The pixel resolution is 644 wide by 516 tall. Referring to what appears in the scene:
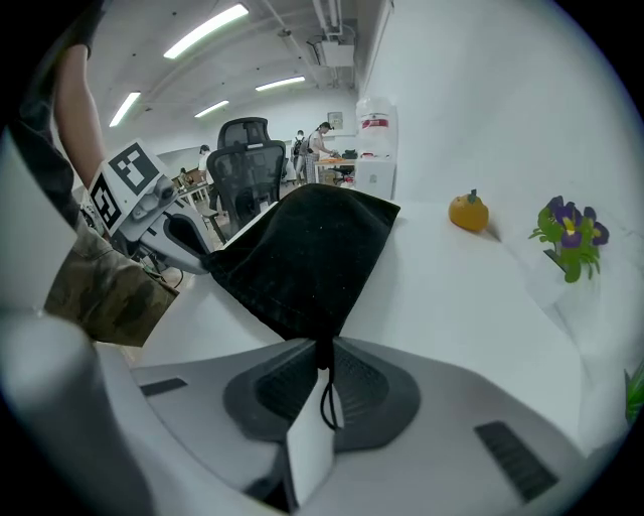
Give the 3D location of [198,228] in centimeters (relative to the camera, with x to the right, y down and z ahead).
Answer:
(-18.5, -4.7, 18.5)

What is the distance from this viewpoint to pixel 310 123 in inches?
142.02

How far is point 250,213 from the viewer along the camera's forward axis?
0.959m

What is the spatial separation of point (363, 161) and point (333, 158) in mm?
2415

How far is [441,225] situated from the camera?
0.958ft

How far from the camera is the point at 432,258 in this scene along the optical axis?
0.209 m

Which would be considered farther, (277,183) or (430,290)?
(277,183)

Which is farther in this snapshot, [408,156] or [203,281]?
[408,156]

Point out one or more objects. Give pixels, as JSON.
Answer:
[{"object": "thin cord", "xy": [325, 398]}]

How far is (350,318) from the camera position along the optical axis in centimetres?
14.7

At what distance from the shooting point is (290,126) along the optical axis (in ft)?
12.018

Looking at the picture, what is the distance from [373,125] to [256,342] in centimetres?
136.2

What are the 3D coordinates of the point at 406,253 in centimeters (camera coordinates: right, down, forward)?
(13.1, -1.0, 22.4)

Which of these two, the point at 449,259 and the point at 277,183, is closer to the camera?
the point at 449,259

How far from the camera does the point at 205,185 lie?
2.964m

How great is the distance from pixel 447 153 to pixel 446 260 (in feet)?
1.624

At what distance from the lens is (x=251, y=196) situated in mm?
892

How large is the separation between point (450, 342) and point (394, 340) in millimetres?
58
